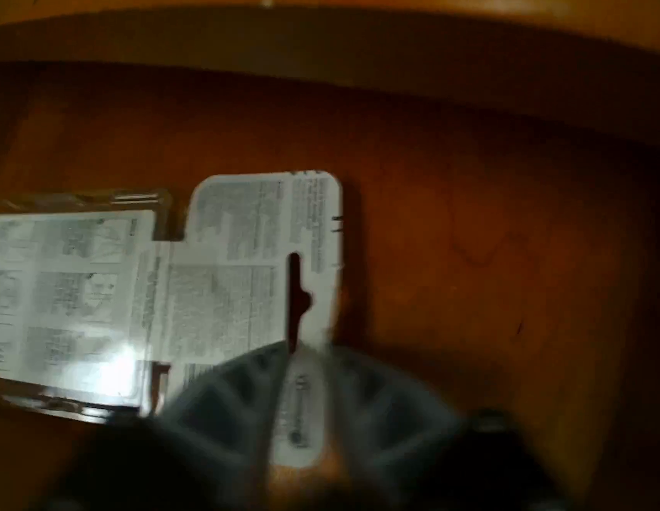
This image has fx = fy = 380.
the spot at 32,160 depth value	21.3 centimeters
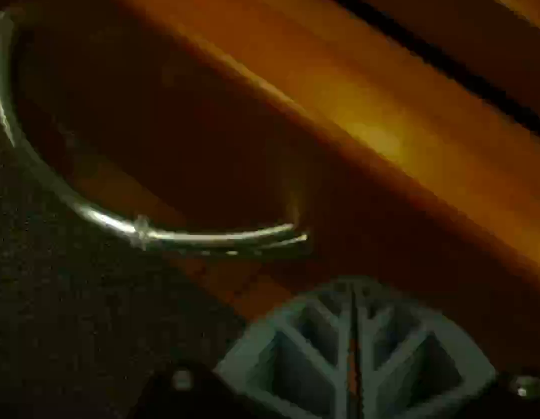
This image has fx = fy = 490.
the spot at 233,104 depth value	9.4 centimeters
